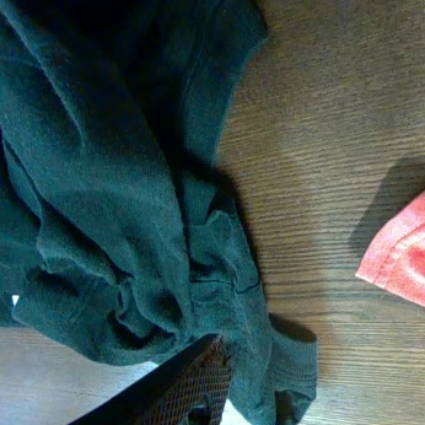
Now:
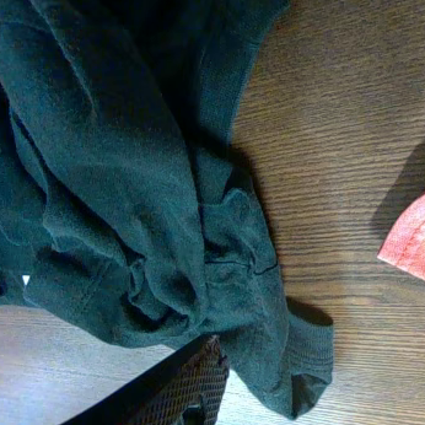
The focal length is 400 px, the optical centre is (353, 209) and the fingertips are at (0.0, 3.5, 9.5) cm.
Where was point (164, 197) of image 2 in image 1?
[150, 219]
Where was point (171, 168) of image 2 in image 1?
[156, 192]
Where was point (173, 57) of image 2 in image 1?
[159, 86]
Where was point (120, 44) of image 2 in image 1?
[108, 78]
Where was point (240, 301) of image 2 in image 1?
[224, 319]
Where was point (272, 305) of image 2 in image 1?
[254, 322]
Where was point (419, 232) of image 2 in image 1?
[394, 251]
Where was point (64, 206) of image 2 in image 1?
[57, 229]
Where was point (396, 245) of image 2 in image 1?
[373, 263]
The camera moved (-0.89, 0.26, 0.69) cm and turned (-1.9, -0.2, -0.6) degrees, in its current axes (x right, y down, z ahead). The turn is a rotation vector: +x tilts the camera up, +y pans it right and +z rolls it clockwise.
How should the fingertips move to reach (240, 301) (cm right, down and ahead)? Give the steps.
Match in image 1: (224, 319)
Lens distortion: small
With the camera's turn undone = (224, 319) rotated by (1.9, 0.2, 0.6) degrees = (226, 303)
Shift in x = 226 − 240 = -14 px
Pixels from centre = 226 − 353 = -127 px
Depth = (focal length × move right − pixels from centre × move ahead) ÷ shift = (400 × (-0.89) − (-127) × 0.69) ÷ (-14) = (-356 − (-87.63)) ÷ (-14) = -268.37 ÷ (-14) = 19.2 cm
Right of the camera = (x − centre x) × depth ÷ focal length = (240 − 353) × 19.2 ÷ 400 = -5.4 cm
Down from the camera = (y − centre y) × depth ÷ focal length = (301 − 209) × 19.2 ÷ 400 = 4.4 cm
From the fingertips = (right, down, depth) − fingertips = (-5.4, 4.4, 19.2) − (0.0, 3.5, 9.5) = (-5.4, 0.9, 9.7) cm
Is that point where the fingertips would close? no
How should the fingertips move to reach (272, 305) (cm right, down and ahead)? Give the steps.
Match in image 1: (254, 322)
Lens distortion: small
With the camera's turn undone = (254, 322) rotated by (1.9, 0.2, 0.6) degrees = (255, 307)
Shift in x = 255 − 272 = -17 px
Pixels from centre = 255 − 353 = -98 px
Depth = (focal length × move right − pixels from centre × move ahead) ÷ shift = (400 × (-0.89) − (-98) × 0.69) ÷ (-17) = (-356 − (-67.62)) ÷ (-17) = -288.38 ÷ (-17) = 17.0 cm
Right of the camera = (x − centre x) × depth ÷ focal length = (272 − 353) × 17.0 ÷ 400 = -3.4 cm
Down from the camera = (y − centre y) × depth ÷ focal length = (305 − 209) × 17.0 ÷ 400 = 4.1 cm
From the fingertips = (right, down, depth) − fingertips = (-3.4, 4.1, 17.0) − (0.0, 3.5, 9.5) = (-3.4, 0.6, 7.5) cm
Is that point where the fingertips would close? no
